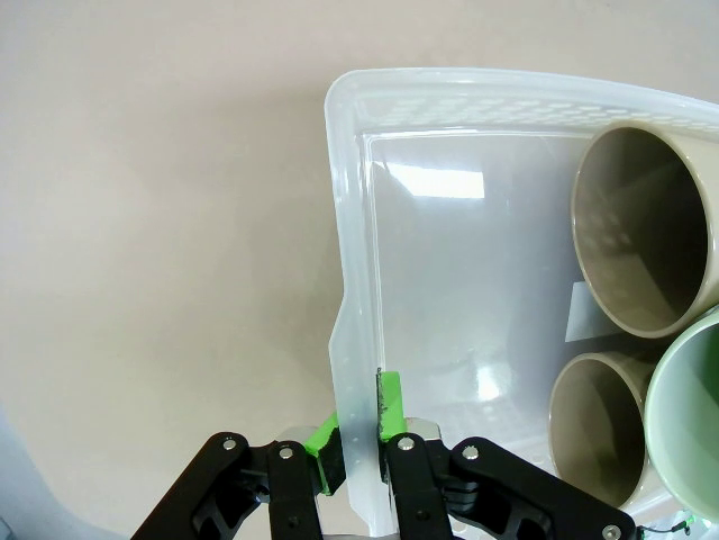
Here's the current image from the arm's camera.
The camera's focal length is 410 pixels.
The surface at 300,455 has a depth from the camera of 0.10 m.
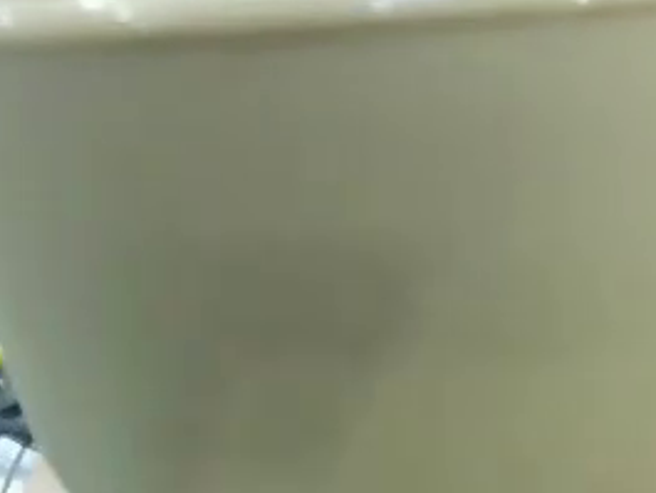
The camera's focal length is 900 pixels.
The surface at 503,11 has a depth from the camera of 0.04 m.
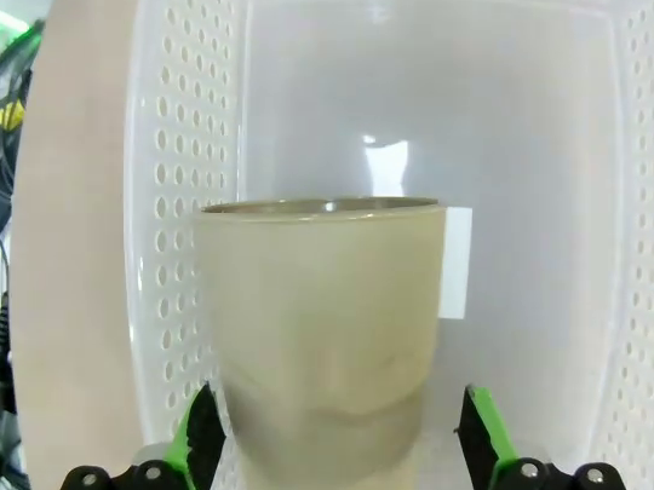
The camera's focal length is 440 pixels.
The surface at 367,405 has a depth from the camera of 0.12 m.
